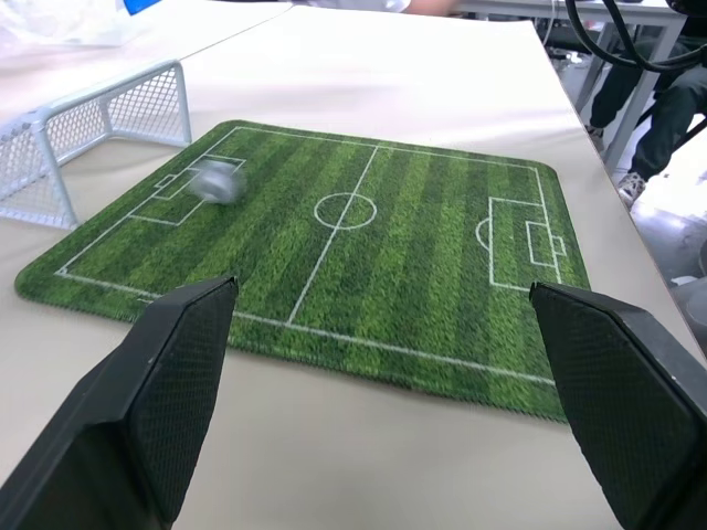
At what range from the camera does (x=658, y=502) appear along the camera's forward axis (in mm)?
62

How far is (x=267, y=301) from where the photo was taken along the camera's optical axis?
173 millimetres

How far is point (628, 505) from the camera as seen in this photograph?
0.225 feet

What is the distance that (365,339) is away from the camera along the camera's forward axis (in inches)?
6.25

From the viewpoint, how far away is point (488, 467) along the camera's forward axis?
12.5cm

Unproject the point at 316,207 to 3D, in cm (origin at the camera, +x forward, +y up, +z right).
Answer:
(23.3, 3.2, -1.9)

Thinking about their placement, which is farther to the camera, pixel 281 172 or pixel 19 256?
pixel 281 172

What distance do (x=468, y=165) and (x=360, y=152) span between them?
2.77 inches

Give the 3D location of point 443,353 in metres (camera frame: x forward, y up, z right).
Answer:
(0.154, -0.031, 0.032)

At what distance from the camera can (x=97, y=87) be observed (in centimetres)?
20.6

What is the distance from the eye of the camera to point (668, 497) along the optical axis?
0.061m

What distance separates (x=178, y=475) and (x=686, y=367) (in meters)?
0.080

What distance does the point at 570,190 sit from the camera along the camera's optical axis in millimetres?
259

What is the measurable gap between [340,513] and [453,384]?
5.4cm

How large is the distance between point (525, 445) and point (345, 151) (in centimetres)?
21.3

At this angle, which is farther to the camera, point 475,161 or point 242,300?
point 475,161

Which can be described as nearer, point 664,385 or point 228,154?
point 664,385

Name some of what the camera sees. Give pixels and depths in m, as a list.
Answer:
- soccer ball (222, 181): 0.236 m
